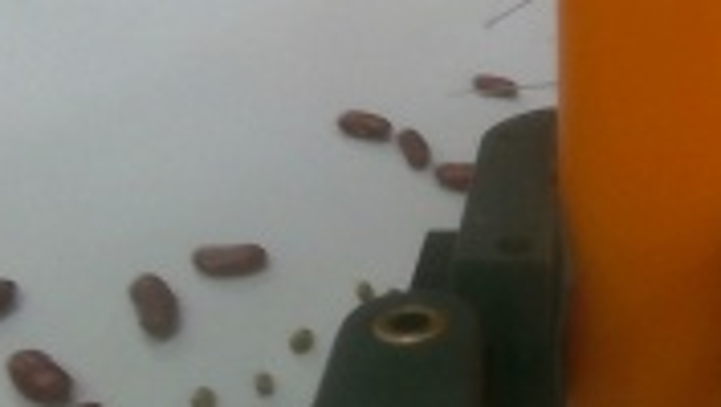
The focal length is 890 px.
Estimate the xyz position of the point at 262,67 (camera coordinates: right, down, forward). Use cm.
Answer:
(-3.0, -4.4, 29.7)

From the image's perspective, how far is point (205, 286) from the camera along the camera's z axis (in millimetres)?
233

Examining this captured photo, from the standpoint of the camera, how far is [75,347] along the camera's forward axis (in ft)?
0.725

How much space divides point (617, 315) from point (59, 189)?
20.4 cm

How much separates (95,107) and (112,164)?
0.026 metres

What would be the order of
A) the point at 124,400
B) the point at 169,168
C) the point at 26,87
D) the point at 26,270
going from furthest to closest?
the point at 26,87 → the point at 169,168 → the point at 26,270 → the point at 124,400

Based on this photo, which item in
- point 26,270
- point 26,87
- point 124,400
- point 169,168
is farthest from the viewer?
point 26,87

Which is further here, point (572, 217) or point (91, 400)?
point (91, 400)

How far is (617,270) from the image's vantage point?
0.262 ft

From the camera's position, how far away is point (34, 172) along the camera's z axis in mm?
262

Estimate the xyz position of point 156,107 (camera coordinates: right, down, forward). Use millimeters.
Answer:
(-58, -29, 282)

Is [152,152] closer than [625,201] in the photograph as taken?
No

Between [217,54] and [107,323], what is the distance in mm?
108

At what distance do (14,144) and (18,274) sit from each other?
0.161ft

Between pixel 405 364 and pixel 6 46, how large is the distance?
269 millimetres

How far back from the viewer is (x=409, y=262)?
236 mm

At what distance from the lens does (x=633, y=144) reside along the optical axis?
7.6cm

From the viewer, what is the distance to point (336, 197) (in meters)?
0.254

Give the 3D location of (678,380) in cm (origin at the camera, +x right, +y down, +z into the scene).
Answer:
(3.0, 1.7, 8.1)

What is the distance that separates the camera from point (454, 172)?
0.255 m

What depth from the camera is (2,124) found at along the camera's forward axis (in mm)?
277

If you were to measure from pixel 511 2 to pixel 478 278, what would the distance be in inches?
10.68
